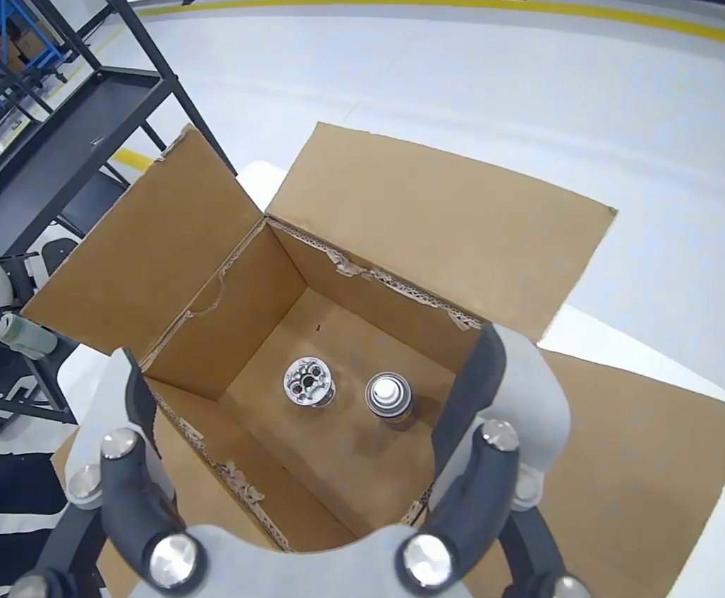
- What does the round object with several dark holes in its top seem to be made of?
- It seems to be made of silver-coloured metal.
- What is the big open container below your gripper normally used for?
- Packing, storing or shipping things
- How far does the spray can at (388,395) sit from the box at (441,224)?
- Looks like 15.8 cm.
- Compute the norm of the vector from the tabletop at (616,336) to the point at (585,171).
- 105.5 cm
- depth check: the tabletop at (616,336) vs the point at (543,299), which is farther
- The tabletop at (616,336) lies farther out.
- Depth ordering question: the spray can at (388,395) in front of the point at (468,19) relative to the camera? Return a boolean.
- true
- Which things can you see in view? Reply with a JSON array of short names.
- ["open cardboard box", "silver cylinder with holes in its top", "round silver can-like object with a pale top", "dark metal shelf cart", "white floor", "yellow floor line", "gripper fingers"]
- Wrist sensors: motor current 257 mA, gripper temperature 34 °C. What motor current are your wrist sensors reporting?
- 257 mA
